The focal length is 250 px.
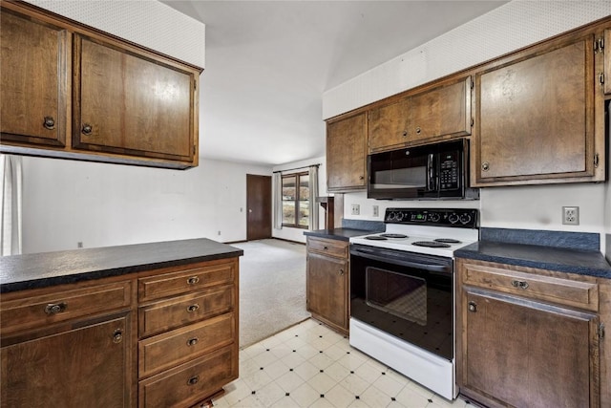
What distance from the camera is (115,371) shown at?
1.21 metres

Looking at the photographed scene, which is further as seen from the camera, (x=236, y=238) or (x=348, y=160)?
(x=236, y=238)

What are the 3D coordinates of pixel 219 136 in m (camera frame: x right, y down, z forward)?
(-1.53, -1.20, 4.42)

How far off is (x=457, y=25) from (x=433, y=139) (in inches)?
30.5

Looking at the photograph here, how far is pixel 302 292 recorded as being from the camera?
3.38 m

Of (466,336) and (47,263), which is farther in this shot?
(466,336)

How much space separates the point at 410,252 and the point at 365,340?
86 cm

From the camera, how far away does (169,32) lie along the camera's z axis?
1.63 meters

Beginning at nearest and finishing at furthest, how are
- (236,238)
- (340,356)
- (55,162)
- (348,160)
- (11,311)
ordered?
1. (11,311)
2. (340,356)
3. (348,160)
4. (55,162)
5. (236,238)

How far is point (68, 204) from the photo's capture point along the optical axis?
441cm

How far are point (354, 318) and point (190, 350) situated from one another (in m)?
1.28

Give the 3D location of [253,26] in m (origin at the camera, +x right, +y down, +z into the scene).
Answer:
(-0.36, -1.23, 1.73)

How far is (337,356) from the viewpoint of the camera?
2023mm

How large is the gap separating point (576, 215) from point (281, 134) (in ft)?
12.1

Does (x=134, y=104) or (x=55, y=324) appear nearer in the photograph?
(x=55, y=324)

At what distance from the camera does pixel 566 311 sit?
1.21 metres

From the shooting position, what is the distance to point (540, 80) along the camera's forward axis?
1.49m

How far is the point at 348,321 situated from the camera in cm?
223

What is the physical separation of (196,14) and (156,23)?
26cm

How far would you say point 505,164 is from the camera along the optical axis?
63.8 inches

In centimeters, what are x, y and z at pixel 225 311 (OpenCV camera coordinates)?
(-50, 68, 158)

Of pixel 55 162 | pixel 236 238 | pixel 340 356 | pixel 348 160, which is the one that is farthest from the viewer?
pixel 236 238

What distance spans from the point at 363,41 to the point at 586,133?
1.48 m
